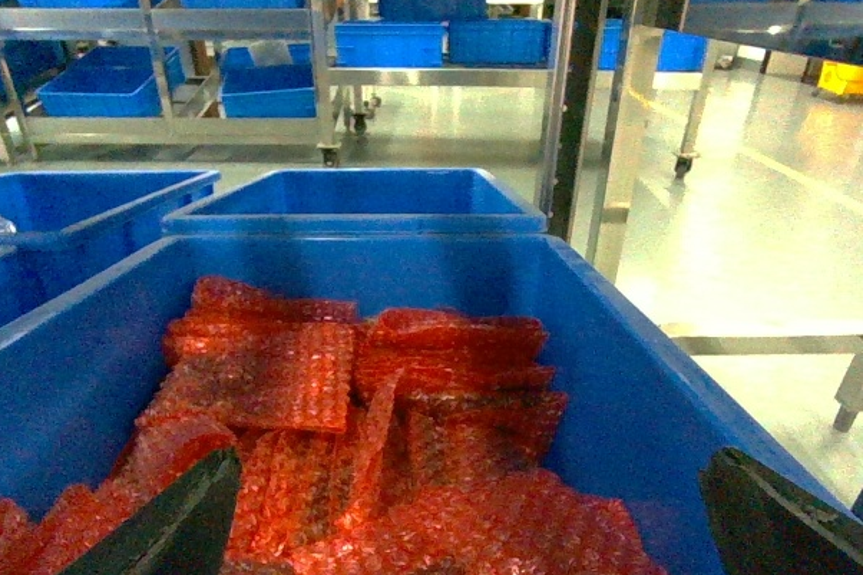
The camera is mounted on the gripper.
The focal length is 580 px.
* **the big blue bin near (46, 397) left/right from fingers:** Left by 208 mm.
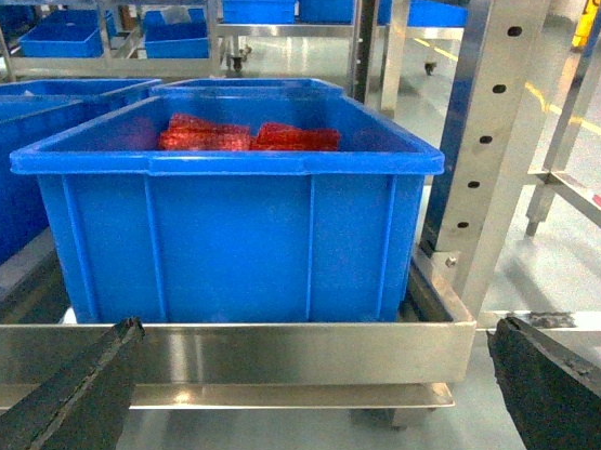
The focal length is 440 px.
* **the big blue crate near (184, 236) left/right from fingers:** Left by 89 mm.
